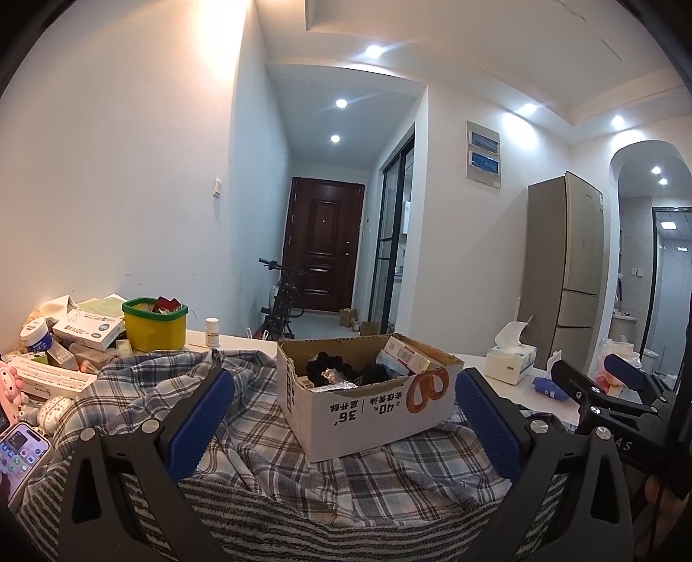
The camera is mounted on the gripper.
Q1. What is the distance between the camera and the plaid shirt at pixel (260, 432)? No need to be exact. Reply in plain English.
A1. The plaid shirt at pixel (260, 432) sits about 28 centimeters away.

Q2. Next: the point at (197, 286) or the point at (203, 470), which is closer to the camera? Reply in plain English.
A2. The point at (203, 470) is nearer the lens.

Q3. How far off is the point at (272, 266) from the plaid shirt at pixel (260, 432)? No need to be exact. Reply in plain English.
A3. Around 197 centimeters.

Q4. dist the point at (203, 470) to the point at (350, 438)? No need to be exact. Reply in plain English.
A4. The distance is about 16 centimeters.

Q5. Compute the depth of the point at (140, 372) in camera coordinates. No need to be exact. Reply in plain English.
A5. About 28 centimeters.

